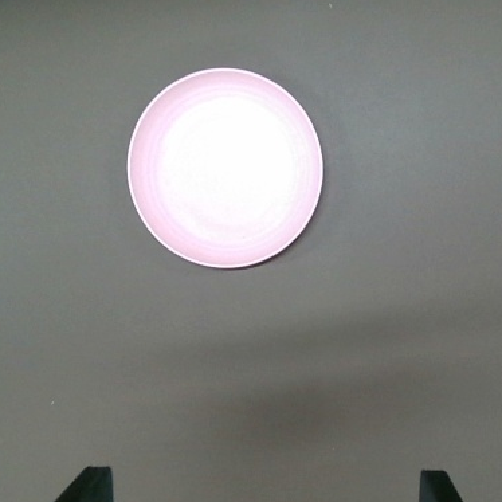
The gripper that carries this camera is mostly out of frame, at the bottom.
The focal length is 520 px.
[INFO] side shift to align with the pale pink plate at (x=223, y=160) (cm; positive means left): +7.0
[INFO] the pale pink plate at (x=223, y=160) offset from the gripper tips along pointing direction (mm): 387
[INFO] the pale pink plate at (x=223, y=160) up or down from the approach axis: up
